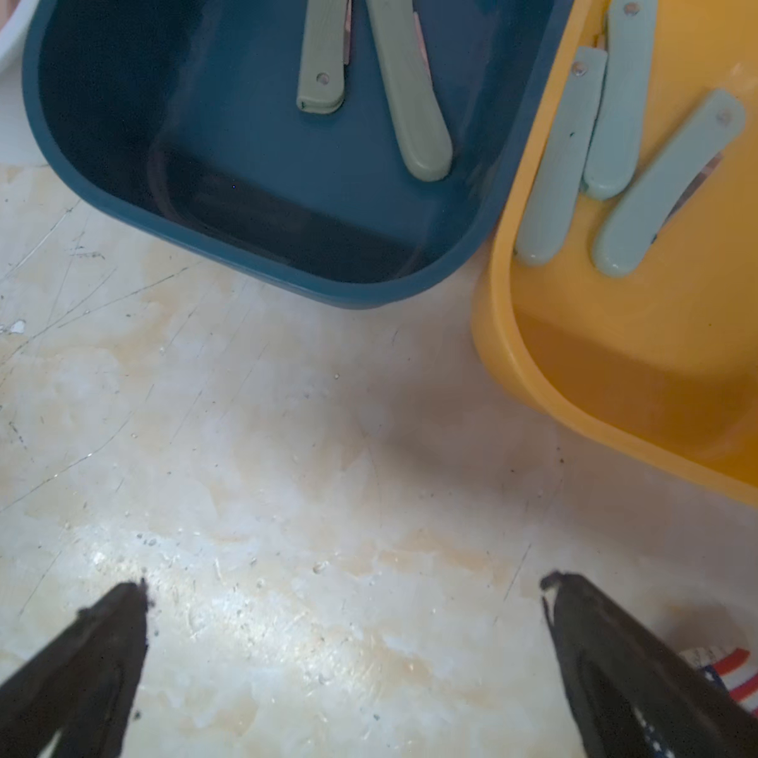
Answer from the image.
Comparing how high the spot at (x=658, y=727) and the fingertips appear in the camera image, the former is lower.
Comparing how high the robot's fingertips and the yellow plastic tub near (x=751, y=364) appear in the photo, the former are lower.
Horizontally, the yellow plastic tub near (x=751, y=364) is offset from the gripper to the right.
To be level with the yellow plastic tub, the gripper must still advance 12 centimeters.
